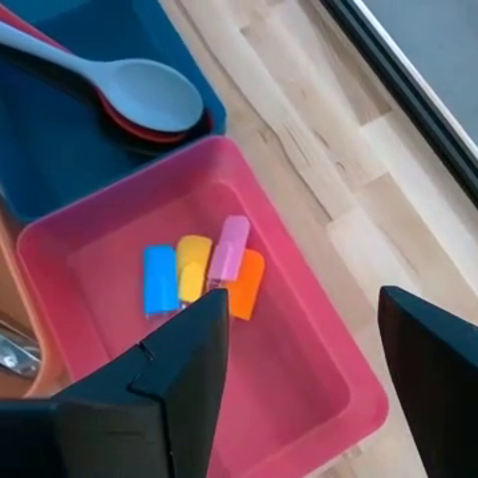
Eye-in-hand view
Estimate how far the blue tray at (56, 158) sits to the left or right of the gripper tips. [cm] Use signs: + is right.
-21.8
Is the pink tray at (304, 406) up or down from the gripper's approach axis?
down
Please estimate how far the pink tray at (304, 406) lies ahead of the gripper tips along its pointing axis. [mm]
190
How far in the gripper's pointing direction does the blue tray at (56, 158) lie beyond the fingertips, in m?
0.316
